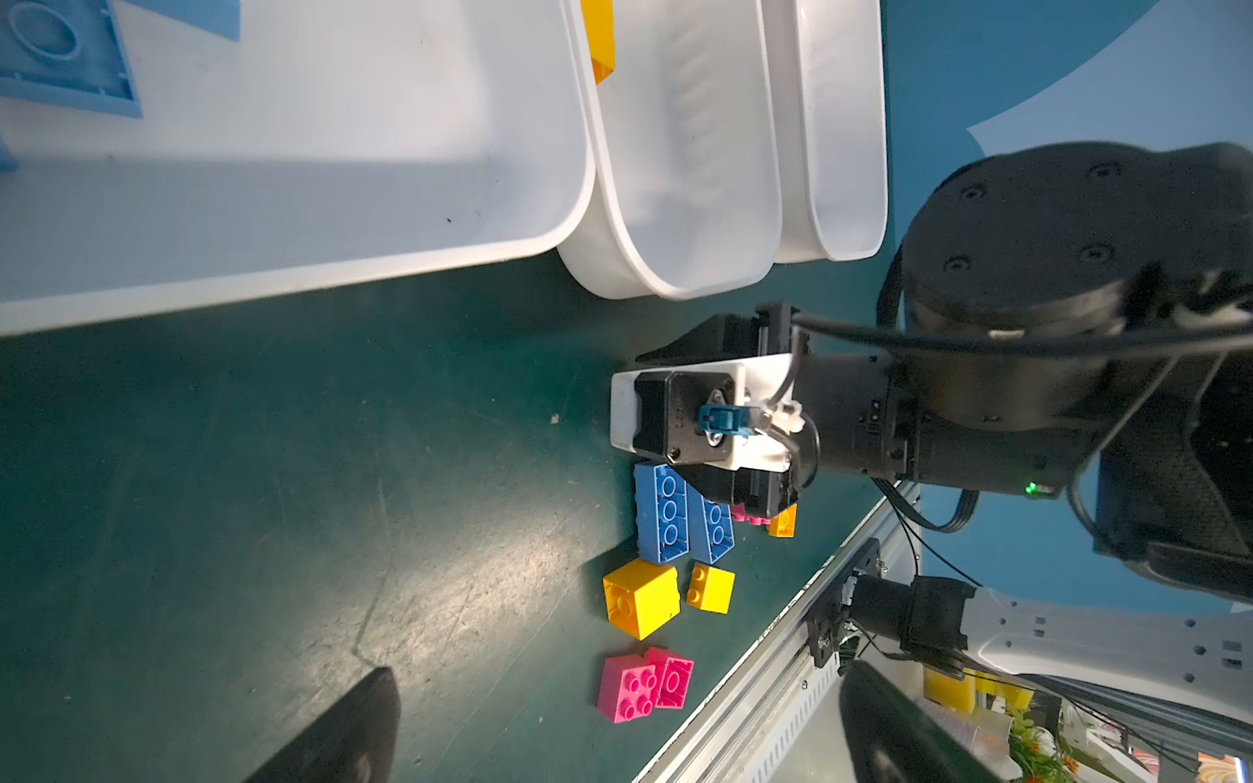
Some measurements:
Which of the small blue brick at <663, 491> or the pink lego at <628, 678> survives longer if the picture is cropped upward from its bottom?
the small blue brick
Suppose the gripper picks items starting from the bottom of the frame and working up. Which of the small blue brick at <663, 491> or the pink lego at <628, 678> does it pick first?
the pink lego
